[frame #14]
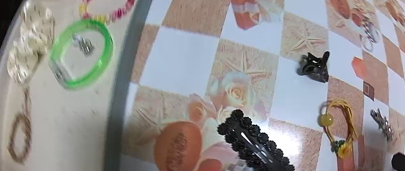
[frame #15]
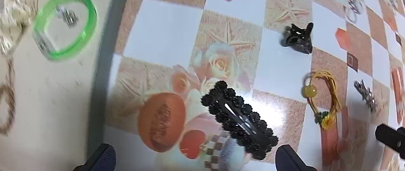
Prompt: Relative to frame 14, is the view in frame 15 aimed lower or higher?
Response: lower

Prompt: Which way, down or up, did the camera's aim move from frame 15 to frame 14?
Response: up

